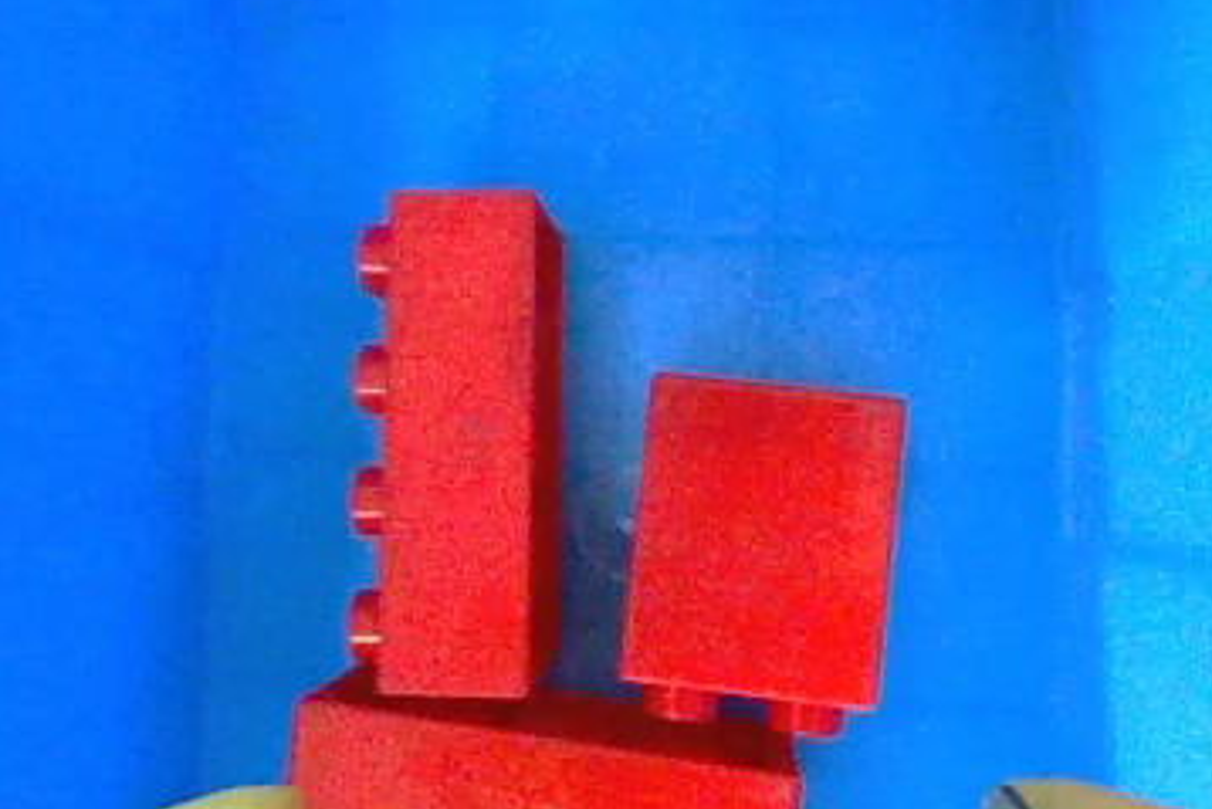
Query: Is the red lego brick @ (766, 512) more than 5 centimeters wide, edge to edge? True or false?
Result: false
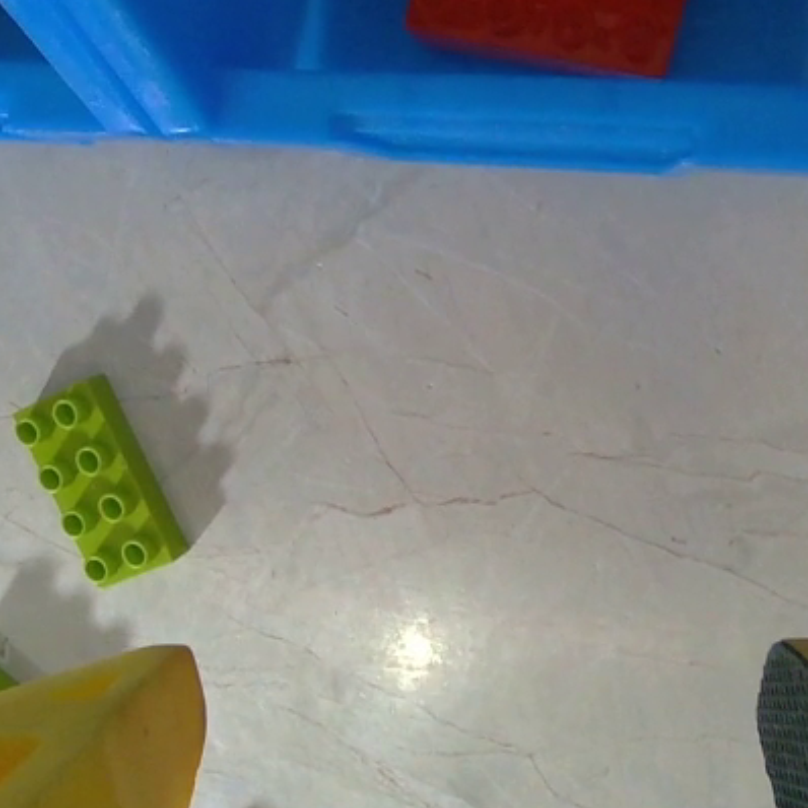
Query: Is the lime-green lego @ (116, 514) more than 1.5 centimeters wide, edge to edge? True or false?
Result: true
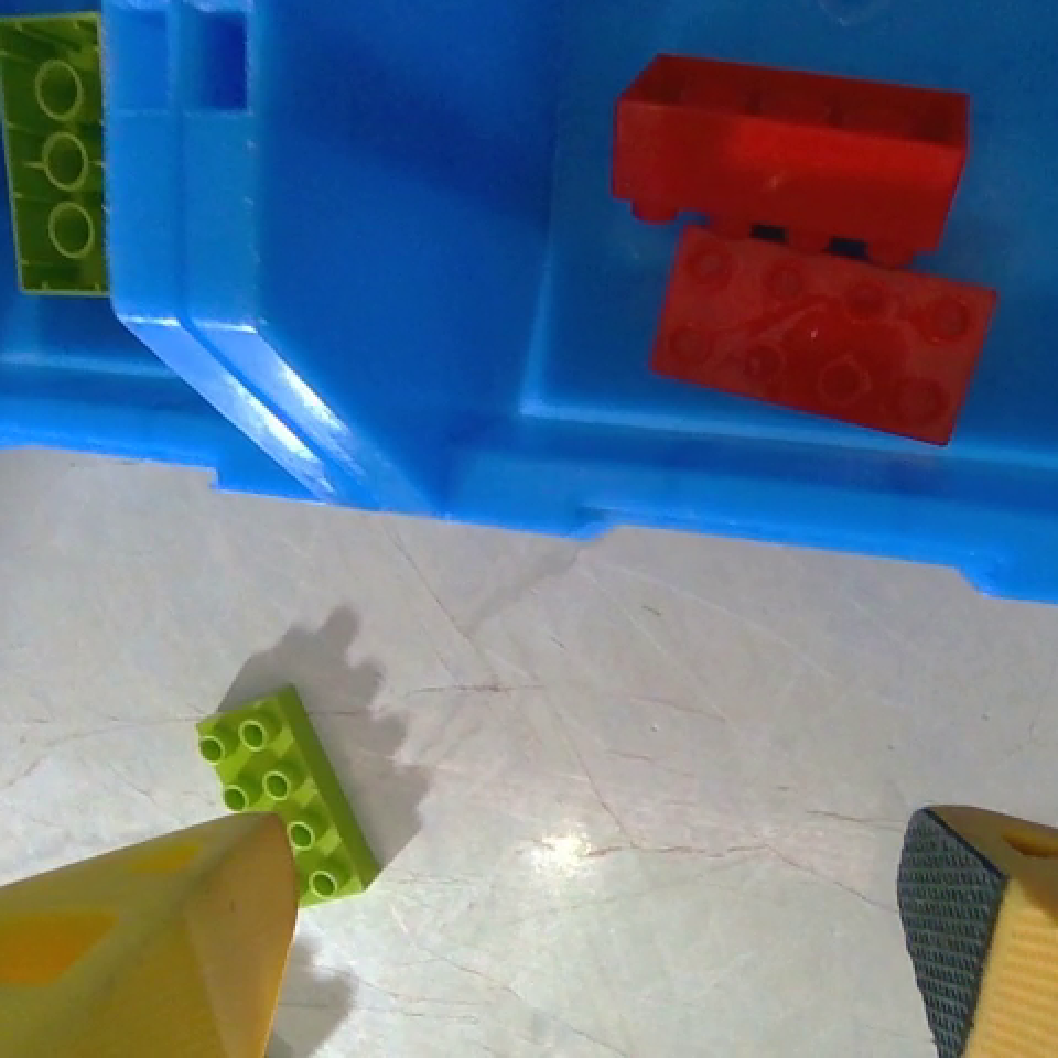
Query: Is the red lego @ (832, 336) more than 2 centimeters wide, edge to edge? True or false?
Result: true
